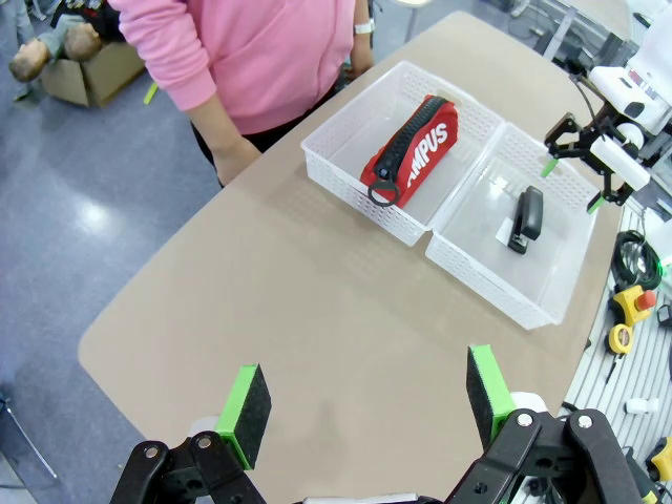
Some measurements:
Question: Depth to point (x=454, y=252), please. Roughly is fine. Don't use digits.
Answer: Forty-eight centimetres.

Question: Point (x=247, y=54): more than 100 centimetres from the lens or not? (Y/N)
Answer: N.

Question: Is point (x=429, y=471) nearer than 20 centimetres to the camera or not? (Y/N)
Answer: N.

